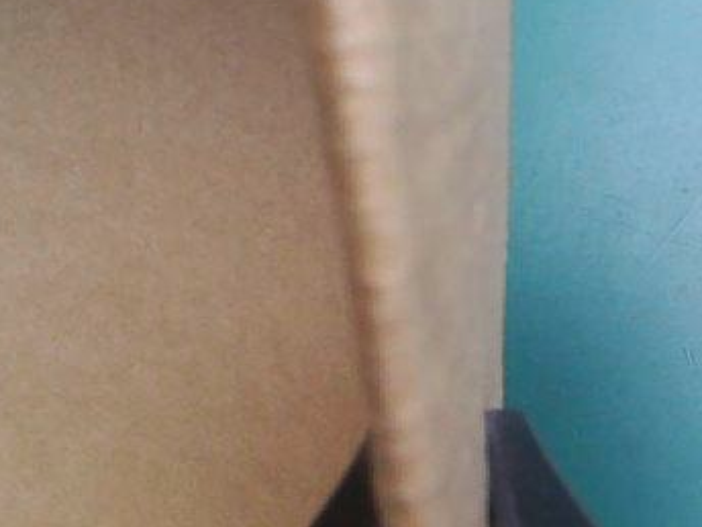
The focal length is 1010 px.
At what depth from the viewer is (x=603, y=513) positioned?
33.4 centimetres

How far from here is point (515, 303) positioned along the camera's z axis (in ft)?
1.153

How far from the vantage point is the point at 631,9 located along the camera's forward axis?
0.349m

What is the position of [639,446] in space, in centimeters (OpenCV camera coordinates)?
(9.6, 6.1, 33.4)

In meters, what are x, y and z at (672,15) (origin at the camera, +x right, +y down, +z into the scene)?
(0.113, -0.087, 0.344)

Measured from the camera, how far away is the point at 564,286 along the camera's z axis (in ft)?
1.138

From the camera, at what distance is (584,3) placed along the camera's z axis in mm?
354

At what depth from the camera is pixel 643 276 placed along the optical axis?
1.112 ft

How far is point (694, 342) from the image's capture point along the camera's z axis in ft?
1.088

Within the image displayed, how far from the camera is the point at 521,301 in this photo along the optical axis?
1.151 ft

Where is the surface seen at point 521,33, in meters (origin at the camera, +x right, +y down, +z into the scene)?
(0.062, -0.084, 0.361)

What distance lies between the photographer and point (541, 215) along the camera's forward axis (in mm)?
352
